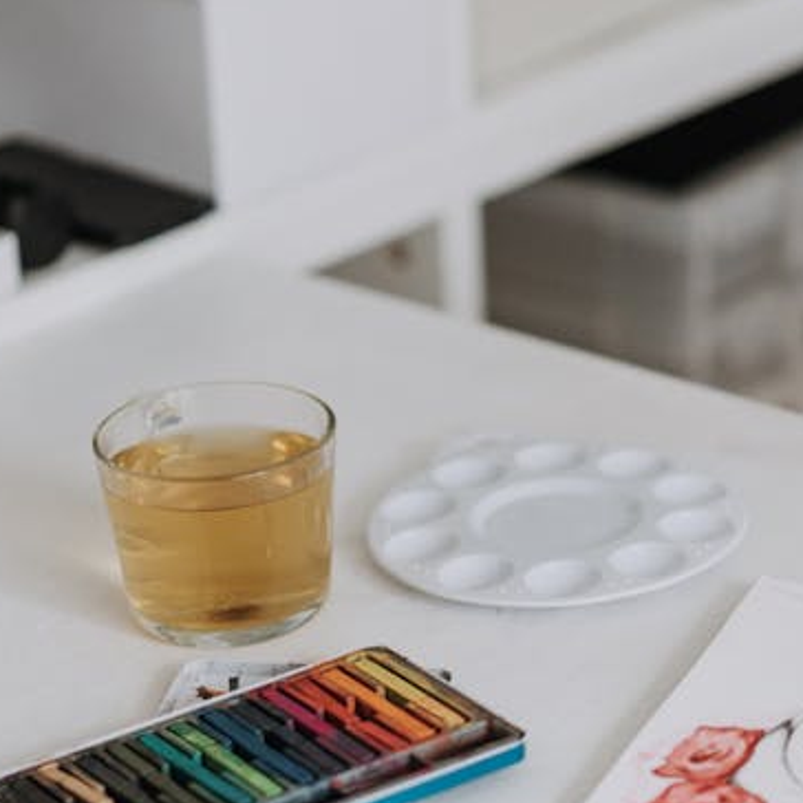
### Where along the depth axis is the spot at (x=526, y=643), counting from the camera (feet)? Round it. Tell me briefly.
The depth is 5 feet.

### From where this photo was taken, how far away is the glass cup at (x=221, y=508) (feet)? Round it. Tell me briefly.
It's roughly 5 feet from the lens.

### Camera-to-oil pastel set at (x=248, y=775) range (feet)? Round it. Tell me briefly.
I'd estimate 5 feet.

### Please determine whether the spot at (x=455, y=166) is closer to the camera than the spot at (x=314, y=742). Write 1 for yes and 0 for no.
0

